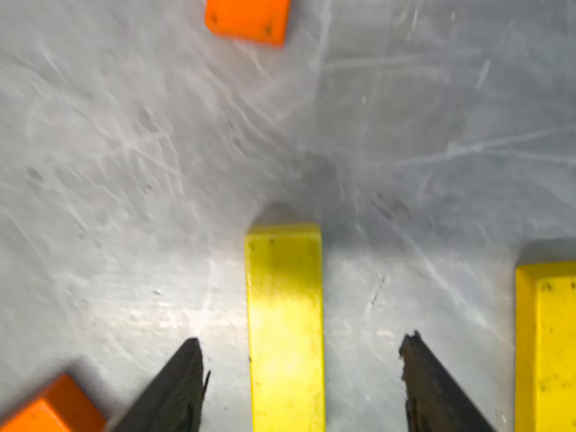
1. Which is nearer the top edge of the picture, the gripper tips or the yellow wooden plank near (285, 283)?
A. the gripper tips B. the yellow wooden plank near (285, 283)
B.
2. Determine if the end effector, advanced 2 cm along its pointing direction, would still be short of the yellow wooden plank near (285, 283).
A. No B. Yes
B.
